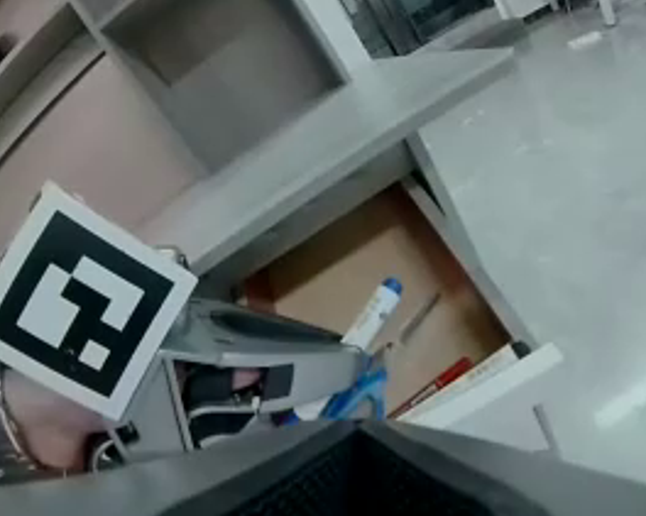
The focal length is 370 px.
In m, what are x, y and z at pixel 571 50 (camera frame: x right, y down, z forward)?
(1.565, -1.327, 1.837)

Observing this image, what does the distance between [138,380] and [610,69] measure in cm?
223.0

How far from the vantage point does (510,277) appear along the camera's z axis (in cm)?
97.1

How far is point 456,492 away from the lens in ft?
0.218

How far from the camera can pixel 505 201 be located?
1.209 metres

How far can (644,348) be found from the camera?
2.007 ft

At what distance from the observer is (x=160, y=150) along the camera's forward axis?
63.0 cm

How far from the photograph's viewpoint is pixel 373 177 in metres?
0.286

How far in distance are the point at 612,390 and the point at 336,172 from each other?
30.27 inches

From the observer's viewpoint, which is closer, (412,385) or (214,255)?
(214,255)

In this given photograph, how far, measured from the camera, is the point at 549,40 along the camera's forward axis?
217.2cm

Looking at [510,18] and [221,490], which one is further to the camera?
[510,18]

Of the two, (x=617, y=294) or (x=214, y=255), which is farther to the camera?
(x=617, y=294)

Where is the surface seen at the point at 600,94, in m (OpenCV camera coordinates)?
(1.265, -0.751, 1.325)

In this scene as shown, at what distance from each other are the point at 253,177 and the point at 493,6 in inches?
145.01

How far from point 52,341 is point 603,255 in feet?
3.613

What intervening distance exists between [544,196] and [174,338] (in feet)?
4.199

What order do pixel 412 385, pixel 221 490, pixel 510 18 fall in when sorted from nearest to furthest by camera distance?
1. pixel 221 490
2. pixel 412 385
3. pixel 510 18

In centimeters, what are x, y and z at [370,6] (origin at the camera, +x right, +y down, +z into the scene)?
(39.0, -224.5, 285.3)

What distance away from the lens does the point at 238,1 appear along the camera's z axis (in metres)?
0.524

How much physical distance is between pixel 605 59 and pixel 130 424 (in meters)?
2.400

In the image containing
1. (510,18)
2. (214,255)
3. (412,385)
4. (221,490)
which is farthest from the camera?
(510,18)

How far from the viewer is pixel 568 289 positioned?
82.6cm
